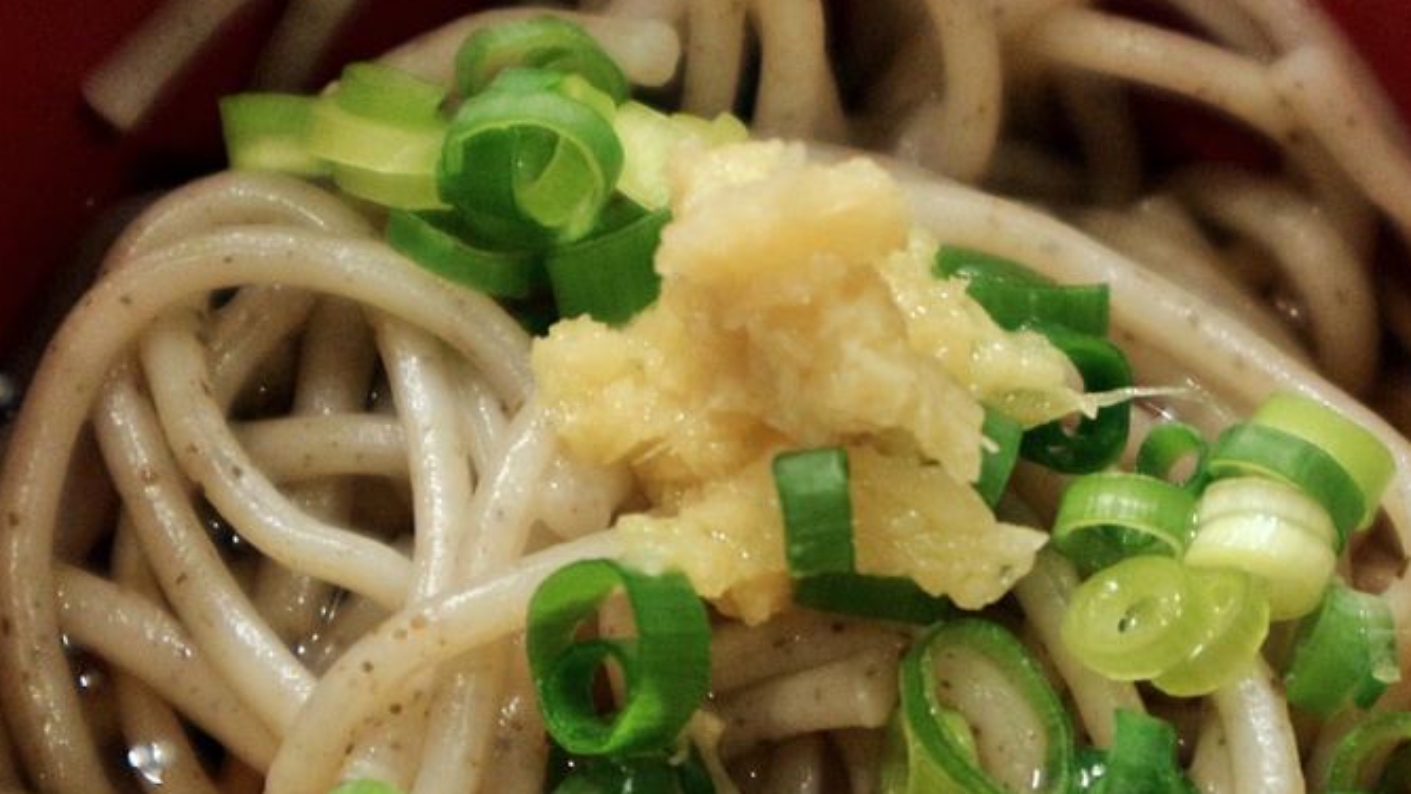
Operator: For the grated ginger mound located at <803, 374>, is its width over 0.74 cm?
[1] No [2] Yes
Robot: 2
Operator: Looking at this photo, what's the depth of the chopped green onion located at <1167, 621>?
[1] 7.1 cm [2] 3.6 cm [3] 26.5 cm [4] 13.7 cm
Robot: 4
